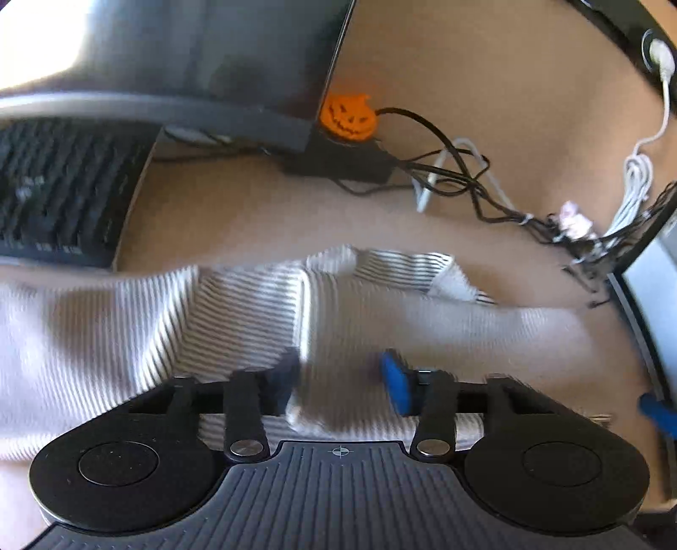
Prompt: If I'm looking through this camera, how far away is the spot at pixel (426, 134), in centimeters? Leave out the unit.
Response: 31.0

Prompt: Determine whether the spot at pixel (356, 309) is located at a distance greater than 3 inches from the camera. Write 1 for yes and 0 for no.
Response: 1

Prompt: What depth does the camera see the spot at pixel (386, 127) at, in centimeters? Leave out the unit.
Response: 30.7

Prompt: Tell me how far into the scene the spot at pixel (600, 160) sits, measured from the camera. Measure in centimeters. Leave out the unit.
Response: 29.4

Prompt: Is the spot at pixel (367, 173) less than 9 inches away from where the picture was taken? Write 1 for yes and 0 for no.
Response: 0

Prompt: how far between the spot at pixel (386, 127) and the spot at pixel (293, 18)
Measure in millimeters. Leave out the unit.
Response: 218

